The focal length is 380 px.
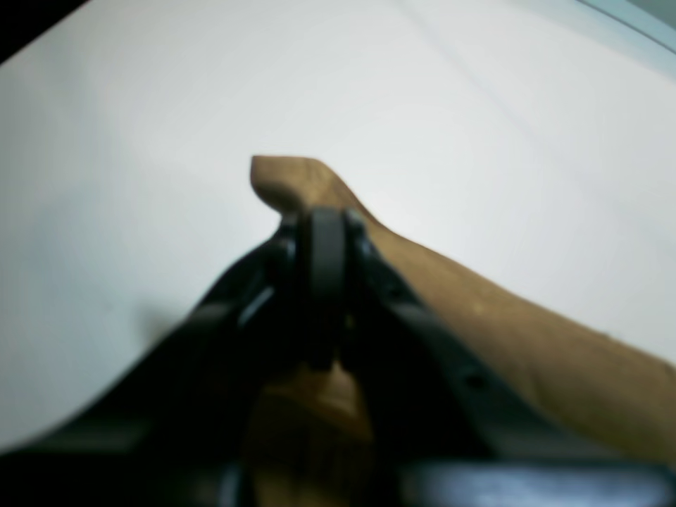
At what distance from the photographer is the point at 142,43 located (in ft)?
0.864

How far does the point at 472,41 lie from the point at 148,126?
0.986 ft

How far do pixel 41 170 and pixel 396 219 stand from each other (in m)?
0.205

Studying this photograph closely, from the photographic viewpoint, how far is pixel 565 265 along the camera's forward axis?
25.9 centimetres

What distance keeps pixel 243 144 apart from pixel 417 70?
0.173 metres

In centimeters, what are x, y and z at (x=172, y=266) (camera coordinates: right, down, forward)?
(-8.5, 0.7, 19.1)

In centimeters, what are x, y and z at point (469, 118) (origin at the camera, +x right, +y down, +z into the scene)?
(10.3, -10.6, 31.1)

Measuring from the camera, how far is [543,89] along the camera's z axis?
357 mm

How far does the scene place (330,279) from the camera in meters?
0.097

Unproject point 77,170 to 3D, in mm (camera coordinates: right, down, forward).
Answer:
(-145, -46, 204)

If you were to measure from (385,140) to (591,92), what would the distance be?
0.235 meters

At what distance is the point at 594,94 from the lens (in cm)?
37.3

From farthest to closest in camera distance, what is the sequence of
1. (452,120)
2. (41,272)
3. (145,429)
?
(452,120) → (41,272) → (145,429)

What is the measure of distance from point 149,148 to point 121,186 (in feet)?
0.104

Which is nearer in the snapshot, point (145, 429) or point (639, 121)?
point (145, 429)

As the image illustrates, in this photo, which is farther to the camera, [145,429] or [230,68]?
[230,68]

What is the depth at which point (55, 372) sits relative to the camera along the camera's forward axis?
156 mm

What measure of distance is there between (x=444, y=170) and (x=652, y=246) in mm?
163

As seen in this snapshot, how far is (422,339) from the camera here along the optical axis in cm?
7.1

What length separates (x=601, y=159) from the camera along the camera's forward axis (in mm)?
326

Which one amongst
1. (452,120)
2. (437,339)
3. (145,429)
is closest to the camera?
(145,429)

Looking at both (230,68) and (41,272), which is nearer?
(41,272)

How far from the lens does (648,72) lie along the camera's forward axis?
1.379 ft
